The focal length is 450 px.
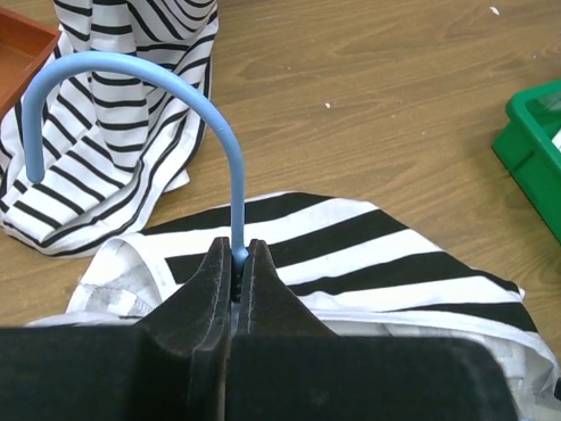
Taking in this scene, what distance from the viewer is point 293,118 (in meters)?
0.421

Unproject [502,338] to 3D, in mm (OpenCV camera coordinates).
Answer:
(137, 79, 283)

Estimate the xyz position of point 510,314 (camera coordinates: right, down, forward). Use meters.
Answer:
(0.148, 0.067, 0.293)

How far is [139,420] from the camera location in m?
0.040

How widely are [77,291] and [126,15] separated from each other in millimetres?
194

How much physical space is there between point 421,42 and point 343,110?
142 mm

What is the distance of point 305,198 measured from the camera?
33.9 centimetres

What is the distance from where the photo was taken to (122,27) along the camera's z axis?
0.289 metres

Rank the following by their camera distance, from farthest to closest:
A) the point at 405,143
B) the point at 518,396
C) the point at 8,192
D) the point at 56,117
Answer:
1. the point at 405,143
2. the point at 56,117
3. the point at 8,192
4. the point at 518,396

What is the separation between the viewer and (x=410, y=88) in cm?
45.8

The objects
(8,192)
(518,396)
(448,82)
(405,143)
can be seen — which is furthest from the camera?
(448,82)

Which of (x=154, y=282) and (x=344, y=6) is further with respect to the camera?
(x=344, y=6)

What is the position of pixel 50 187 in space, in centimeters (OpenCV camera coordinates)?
(-17.1, -1.7, 32.2)

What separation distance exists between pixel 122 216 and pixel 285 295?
0.940 ft

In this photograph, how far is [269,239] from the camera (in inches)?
12.88

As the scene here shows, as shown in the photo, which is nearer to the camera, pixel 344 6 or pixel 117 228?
pixel 117 228

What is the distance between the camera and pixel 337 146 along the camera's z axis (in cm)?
41.4

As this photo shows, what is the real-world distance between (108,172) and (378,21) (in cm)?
33.9

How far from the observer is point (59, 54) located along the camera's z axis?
0.353 metres

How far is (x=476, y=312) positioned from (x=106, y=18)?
0.993 feet

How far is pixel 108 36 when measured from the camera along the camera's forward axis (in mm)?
285

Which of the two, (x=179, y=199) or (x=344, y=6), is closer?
(x=179, y=199)

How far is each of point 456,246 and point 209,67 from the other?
0.280 m
